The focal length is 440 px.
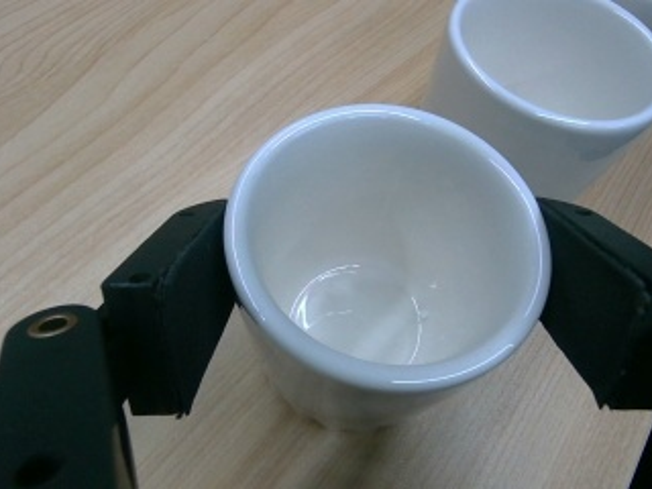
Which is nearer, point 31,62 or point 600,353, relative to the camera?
point 600,353

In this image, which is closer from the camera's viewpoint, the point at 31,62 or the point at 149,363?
the point at 149,363

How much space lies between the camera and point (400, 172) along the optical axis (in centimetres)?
10.4

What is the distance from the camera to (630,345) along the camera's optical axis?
0.071 metres

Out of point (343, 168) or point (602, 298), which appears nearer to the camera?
point (602, 298)

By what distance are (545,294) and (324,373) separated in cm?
4.4

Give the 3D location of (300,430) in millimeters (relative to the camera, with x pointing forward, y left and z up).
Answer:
(131, 7, -55)

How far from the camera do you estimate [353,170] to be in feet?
0.343

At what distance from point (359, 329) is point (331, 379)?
0.202 ft

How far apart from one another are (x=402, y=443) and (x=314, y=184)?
0.082 m

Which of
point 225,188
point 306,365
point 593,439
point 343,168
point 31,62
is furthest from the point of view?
point 31,62

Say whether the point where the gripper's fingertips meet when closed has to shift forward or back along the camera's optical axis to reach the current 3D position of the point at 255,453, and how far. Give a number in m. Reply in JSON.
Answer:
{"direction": "forward", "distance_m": 0.021}

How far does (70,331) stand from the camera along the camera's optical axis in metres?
0.070

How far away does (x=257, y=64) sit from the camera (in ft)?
0.674

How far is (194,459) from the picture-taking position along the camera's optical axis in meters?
0.126

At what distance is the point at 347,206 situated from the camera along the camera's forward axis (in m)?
0.115

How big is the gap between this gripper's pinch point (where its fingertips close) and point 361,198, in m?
0.010

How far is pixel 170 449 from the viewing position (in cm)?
12.7

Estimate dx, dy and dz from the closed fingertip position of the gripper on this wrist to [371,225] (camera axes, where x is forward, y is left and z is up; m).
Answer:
(0.016, -0.001, 0.001)

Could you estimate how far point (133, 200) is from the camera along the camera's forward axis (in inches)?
6.54

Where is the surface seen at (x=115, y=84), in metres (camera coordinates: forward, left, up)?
(0.194, 0.090, 0.068)

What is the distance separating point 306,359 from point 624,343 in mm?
54

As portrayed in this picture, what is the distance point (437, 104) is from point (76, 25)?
0.586 ft

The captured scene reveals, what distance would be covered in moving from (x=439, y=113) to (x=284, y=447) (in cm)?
10.8

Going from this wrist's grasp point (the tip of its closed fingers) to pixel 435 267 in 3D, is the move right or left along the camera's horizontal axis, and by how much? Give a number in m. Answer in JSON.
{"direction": "right", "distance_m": 0.018}

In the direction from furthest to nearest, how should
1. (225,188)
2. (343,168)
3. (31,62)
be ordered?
1. (31,62)
2. (225,188)
3. (343,168)

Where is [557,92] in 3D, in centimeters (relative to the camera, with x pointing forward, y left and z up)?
(14.5, -7.9, 5.2)
